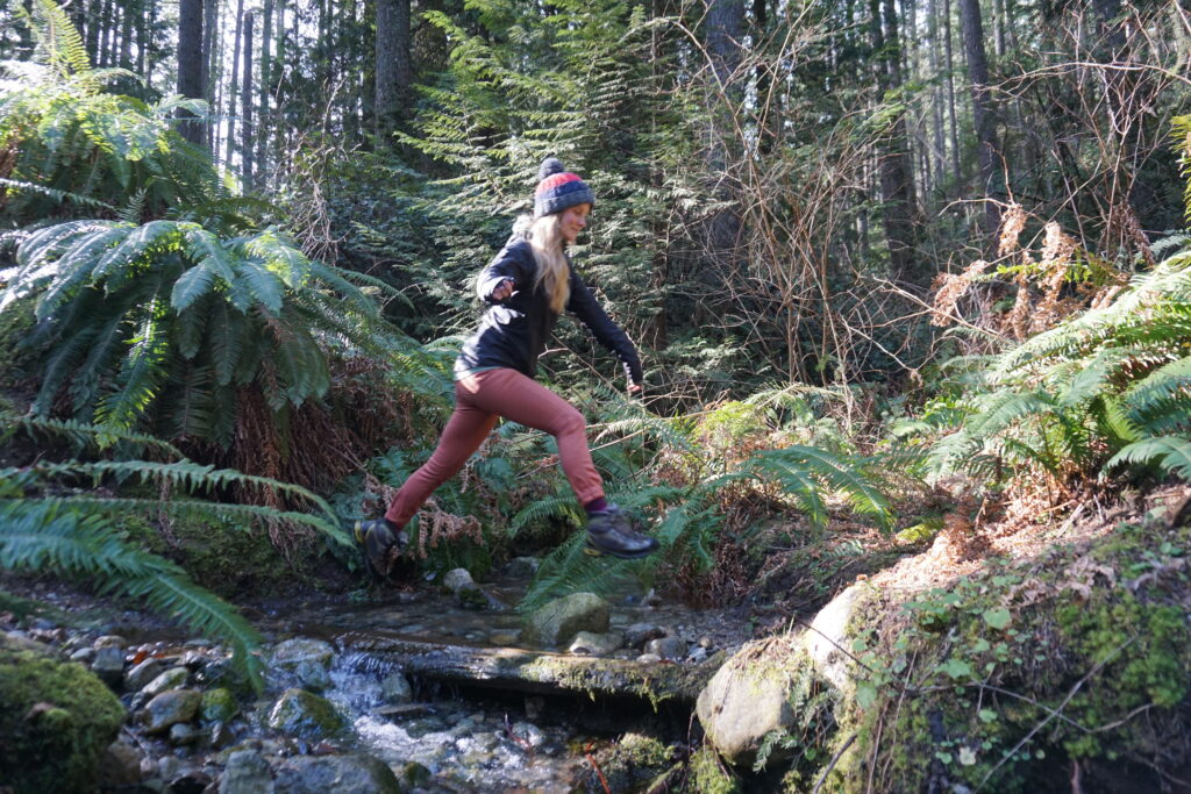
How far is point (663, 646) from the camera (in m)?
4.039
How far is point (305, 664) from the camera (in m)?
3.904
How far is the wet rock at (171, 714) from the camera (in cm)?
324.2
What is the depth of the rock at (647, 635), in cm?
421.1
